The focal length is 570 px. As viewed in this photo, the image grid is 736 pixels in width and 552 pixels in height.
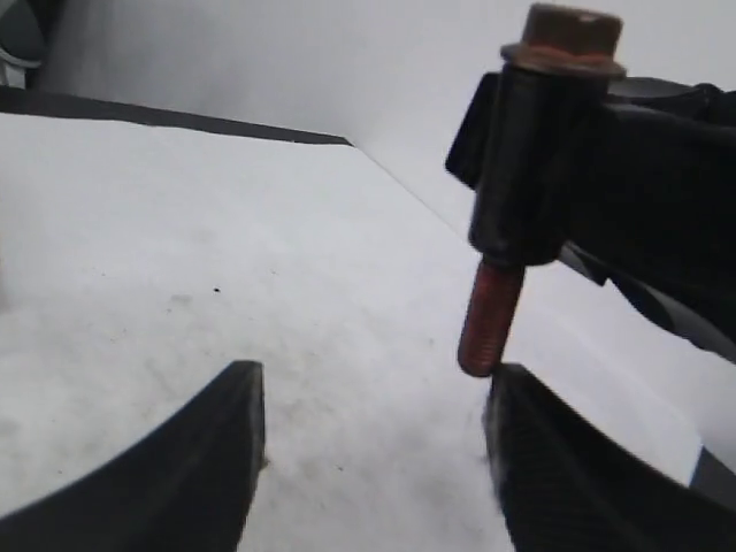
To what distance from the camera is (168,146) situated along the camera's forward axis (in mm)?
564

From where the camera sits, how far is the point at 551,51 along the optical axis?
9.3 centimetres

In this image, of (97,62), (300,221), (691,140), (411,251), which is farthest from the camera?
(97,62)

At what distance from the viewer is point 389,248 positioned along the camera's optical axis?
2.105 feet

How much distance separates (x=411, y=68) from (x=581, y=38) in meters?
0.783

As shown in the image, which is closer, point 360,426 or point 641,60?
point 360,426

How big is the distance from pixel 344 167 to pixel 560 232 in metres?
0.703

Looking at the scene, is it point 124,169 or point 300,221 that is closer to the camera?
point 124,169

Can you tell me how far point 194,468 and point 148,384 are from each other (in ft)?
0.872

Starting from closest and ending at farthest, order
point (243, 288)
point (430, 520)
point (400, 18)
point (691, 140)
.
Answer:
point (691, 140) → point (430, 520) → point (243, 288) → point (400, 18)

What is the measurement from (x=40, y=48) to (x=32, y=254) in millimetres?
686

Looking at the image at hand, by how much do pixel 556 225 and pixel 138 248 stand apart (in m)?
0.370

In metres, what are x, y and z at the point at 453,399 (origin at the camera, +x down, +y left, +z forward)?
(0.121, -0.069, 0.465)

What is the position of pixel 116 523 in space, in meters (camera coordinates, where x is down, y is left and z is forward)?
(0.029, 0.027, 0.062)

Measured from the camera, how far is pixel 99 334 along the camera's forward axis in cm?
32.9

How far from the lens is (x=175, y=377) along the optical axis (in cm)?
33.3

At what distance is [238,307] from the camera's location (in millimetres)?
415

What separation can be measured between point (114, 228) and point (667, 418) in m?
0.614

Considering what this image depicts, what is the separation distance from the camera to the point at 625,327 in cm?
69.3

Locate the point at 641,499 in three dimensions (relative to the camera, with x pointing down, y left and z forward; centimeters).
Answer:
(3.1, -3.4, 7.1)

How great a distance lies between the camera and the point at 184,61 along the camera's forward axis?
1.131m

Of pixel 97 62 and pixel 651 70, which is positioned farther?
pixel 97 62

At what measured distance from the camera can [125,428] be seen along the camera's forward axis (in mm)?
290
